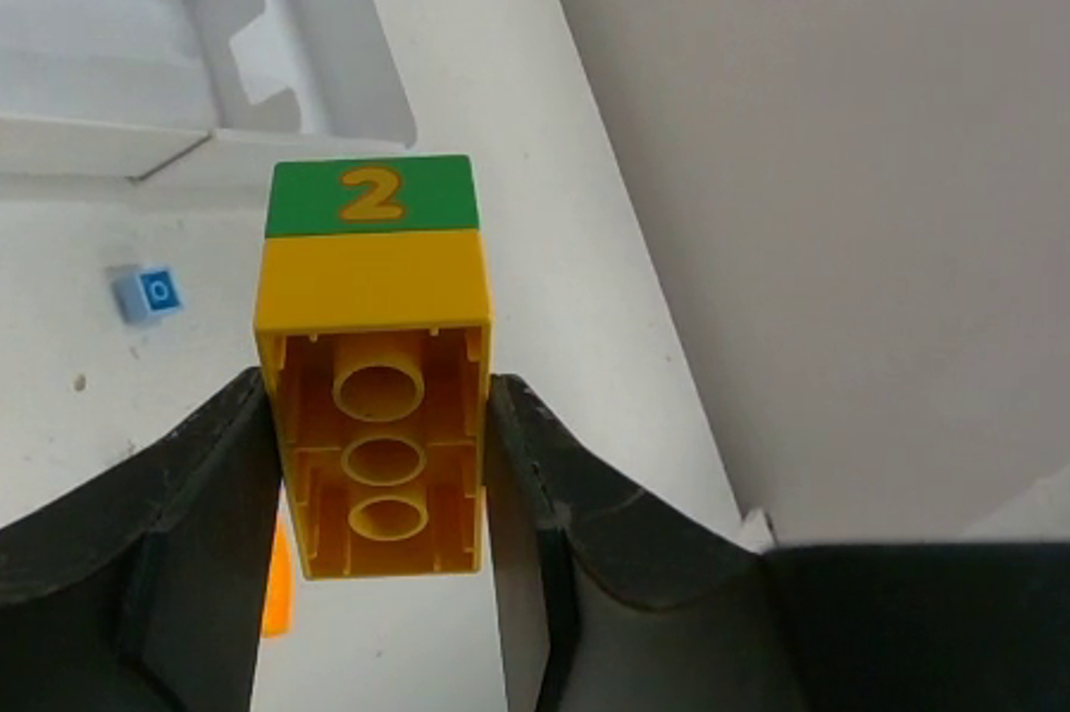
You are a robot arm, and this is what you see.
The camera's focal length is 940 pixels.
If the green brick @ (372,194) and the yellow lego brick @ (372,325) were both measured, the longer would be the yellow lego brick.
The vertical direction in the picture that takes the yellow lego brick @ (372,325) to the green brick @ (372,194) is up.
